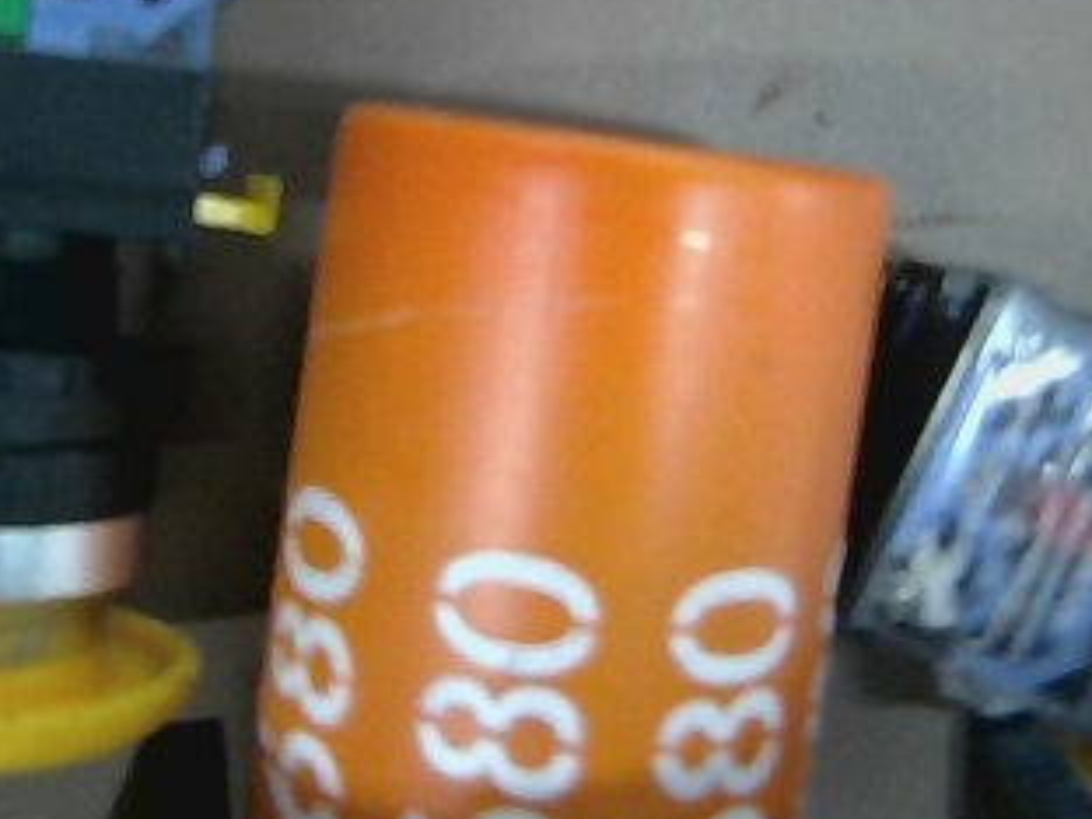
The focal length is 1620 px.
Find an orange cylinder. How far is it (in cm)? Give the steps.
Pixel: (582, 383)
Edges: (279, 566), (823, 644)
Apparent size = √((823 − 279)² + (644 − 566)²) = 550 px
Real size ≈ 4.1 cm
Distance from the camera = focal length × real size / apparent size = 1620 × 4.1 / 550 = 12.1 cm
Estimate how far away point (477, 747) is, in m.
0.112
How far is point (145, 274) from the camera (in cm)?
15.8
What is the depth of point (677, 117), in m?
0.166
